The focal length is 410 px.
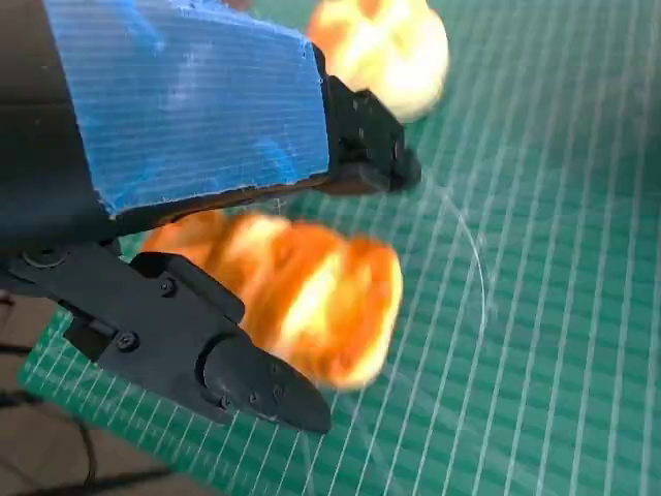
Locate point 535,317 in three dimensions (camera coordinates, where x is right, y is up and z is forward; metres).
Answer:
(0.083, -0.027, 0.162)

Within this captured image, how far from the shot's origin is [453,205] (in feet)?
0.63

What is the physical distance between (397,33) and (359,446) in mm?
186

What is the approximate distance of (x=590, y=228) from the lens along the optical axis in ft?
0.57

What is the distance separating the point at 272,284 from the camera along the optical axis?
5.87 inches

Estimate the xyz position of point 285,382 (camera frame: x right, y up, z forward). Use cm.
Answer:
(-1.1, -3.4, 10.5)

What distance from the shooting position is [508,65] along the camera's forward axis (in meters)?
0.22

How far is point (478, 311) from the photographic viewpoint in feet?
0.55

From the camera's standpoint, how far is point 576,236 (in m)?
0.17

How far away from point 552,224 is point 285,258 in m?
0.12

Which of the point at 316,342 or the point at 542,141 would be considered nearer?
the point at 316,342

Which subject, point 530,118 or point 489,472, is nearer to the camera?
point 489,472

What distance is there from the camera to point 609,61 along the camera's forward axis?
0.21 metres

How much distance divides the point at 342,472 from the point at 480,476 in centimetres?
5.1

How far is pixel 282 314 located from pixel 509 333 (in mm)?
92

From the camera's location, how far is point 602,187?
180 millimetres

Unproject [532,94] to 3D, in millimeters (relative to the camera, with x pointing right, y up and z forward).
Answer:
(106, 82, 210)

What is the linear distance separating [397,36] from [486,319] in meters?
0.14

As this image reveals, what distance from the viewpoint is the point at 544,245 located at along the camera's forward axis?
0.17 m

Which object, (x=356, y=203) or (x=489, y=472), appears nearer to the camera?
(x=489, y=472)

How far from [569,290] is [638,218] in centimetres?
4.5
